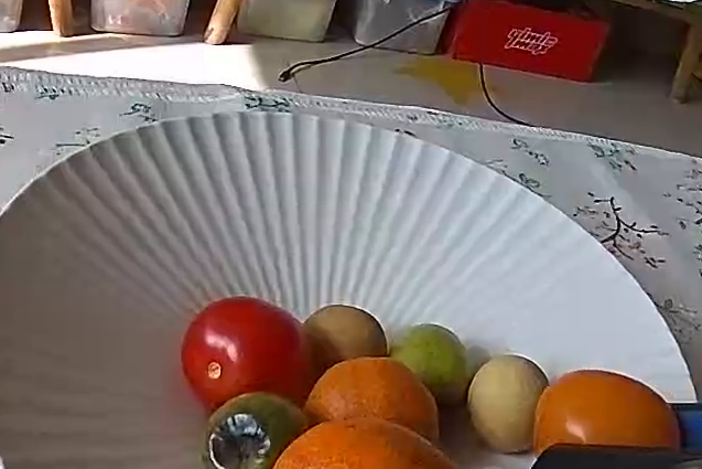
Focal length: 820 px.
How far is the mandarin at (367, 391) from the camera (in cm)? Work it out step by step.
Physical size: about 3.2 cm
Opposite edges: (317, 382), (437, 405)
Size in the image = sqrt((437 - 317)^2 + (405 - 382)^2) = 122 px
Distance from the camera = focal length * physical size / size in the image = 820 * 3.2 / 122 = 21.5 cm
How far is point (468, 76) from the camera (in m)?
1.257
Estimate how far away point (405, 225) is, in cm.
28.9
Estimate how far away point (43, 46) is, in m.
1.032
